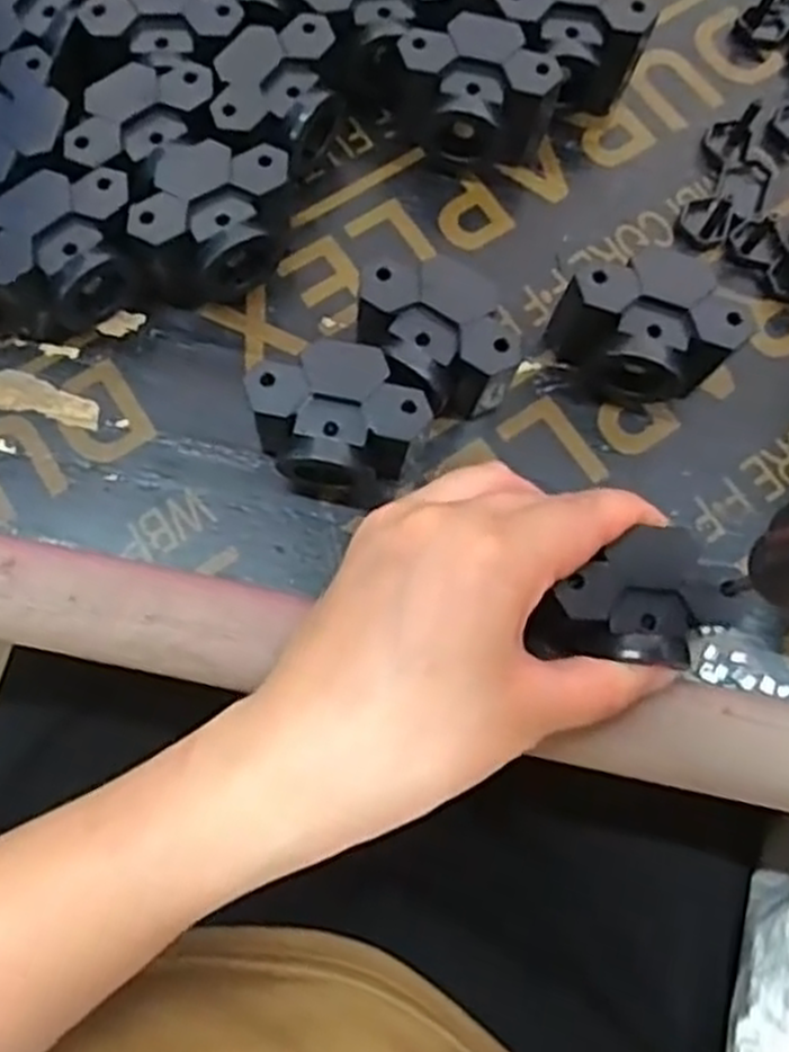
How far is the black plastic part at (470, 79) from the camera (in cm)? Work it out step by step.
Edge pixels: (400, 86), (561, 86)
Physical size ≈ 6.1 cm
Size in pixels = 561 - 400 = 161 px
Focal length ≈ 880 px
Depth = focal length × physical size / size in pixels = 880 × 6.1 / 161 = 33.3 cm
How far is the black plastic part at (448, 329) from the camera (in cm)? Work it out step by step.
Edge pixels: (357, 338), (519, 338)
Physical size ≈ 5.5 cm
Size in pixels = 519 - 357 = 162 px
Depth = focal length × physical size / size in pixels = 880 × 5.5 / 162 = 29.9 cm
